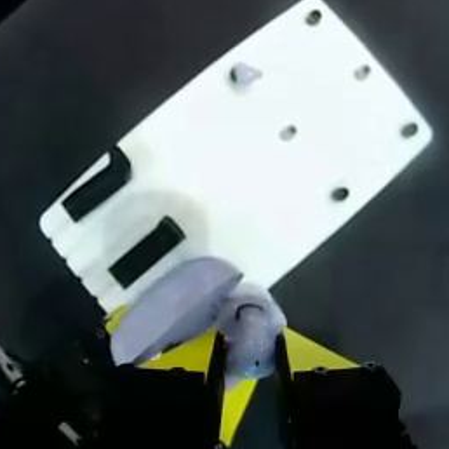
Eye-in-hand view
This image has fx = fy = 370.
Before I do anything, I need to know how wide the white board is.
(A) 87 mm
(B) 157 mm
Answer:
B
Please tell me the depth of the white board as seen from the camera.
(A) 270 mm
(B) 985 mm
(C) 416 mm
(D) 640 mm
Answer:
A
